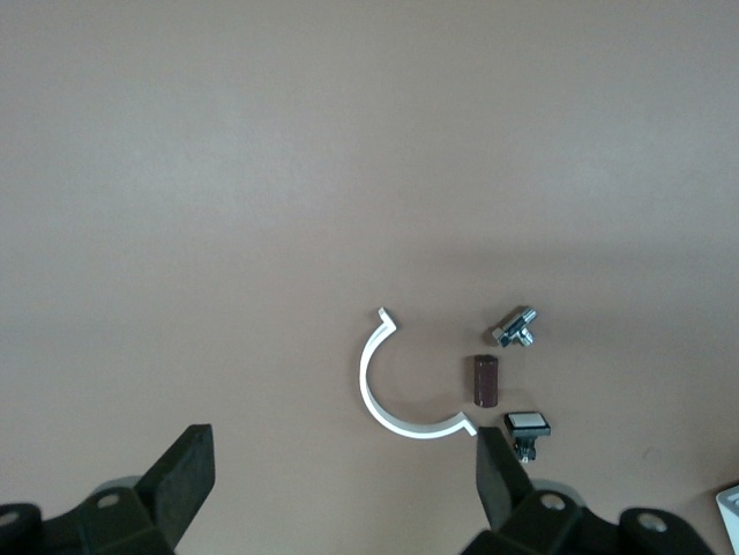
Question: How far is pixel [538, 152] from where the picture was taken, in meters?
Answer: Roughly 0.535 meters.

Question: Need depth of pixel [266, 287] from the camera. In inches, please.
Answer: Roughly 21.9 inches.

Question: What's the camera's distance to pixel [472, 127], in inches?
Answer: Roughly 20.8 inches.

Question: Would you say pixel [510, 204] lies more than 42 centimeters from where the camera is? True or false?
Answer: True.

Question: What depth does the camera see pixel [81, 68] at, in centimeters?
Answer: Roughly 51.2 centimeters.

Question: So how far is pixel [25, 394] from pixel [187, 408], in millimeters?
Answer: Roughly 209 millimeters.

